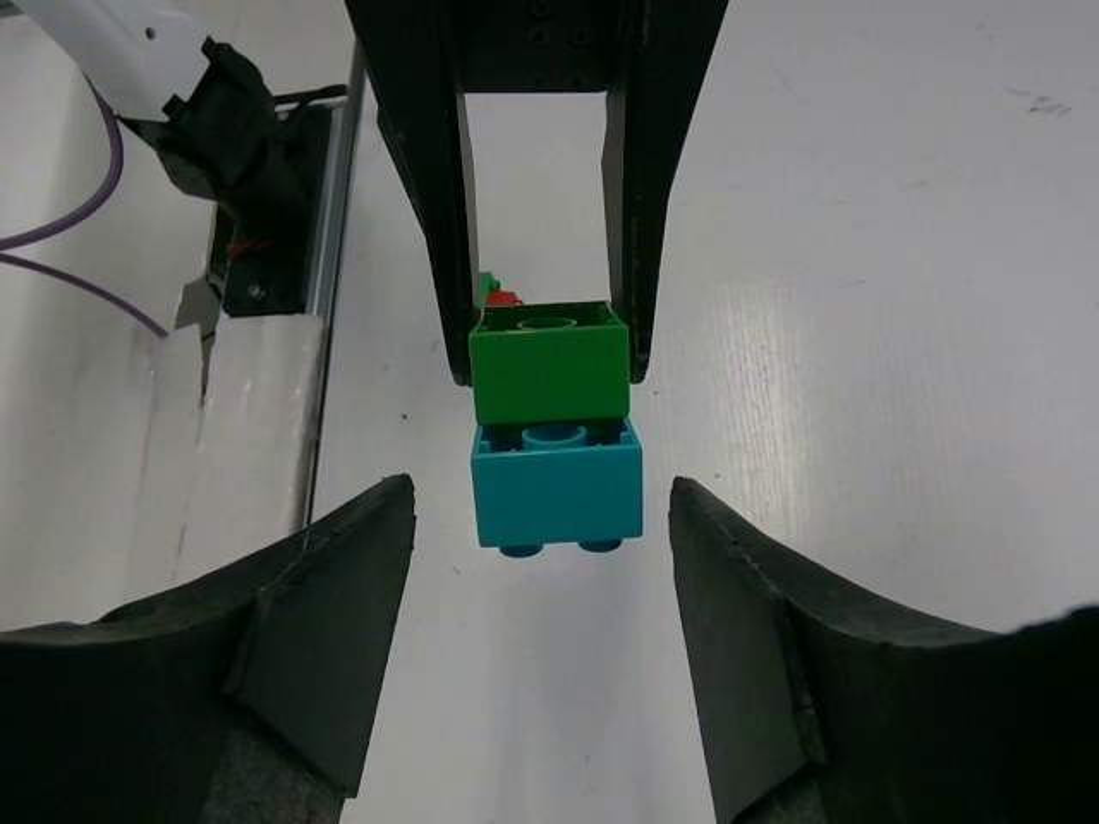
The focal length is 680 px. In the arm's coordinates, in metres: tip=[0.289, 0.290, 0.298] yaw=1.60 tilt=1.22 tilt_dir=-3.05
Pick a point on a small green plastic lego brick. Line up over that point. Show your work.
Small green plastic lego brick: pixel (552, 361)
Where the gripper would land: (539, 492)
Offset right in the image ~ 0.008 m
Offset up in the image ~ 0.021 m
Image right, in the arm's axes = (cos(yaw), sin(yaw)) = (cos(1.60), sin(1.60)) = (-0.029, 1.000)
Image up, in the arm's axes = (-sin(yaw), cos(yaw)) = (-1.000, -0.029)
Move = offset right * image right + offset up * image up = 0.008 * (-0.029, 1.000) + 0.021 * (-1.000, -0.029) = (-0.021, 0.007) m
Target = tip + move = (0.289, 0.290) + (-0.021, 0.007) = (0.268, 0.297) m
Distance to move = sqrt((-0.021)**2 + 0.007**2) = 0.022 m
Lined up before the move (within 0.02 m)? 0.022 >= 0.02, so no
